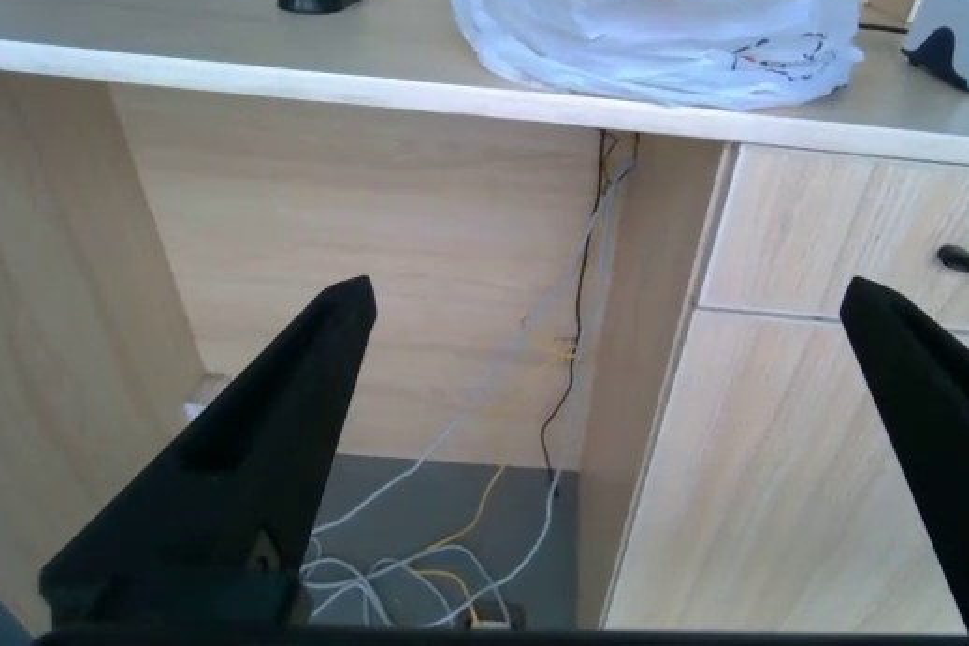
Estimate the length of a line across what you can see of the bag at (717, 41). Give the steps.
Real size ≈ 23.8 cm
Opposite edges: (466, 41), (853, 41)
Apparent size = 853 − 466 = 387 px
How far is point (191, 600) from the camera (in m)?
0.06
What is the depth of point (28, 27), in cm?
39.1
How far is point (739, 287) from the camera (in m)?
0.44
